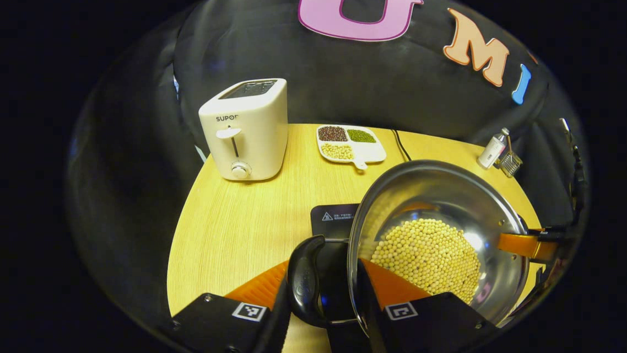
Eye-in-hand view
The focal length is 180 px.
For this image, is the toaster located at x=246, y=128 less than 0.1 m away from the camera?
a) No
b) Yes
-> a) No
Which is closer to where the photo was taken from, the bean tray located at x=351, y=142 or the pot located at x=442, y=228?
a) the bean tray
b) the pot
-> b) the pot
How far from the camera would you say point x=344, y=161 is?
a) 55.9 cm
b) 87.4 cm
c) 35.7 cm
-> c) 35.7 cm
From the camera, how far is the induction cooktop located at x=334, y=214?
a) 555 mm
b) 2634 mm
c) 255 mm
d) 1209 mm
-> c) 255 mm
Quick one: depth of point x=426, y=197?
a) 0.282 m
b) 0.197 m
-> b) 0.197 m
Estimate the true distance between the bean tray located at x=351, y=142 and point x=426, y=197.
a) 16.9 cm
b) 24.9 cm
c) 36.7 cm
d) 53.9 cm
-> b) 24.9 cm
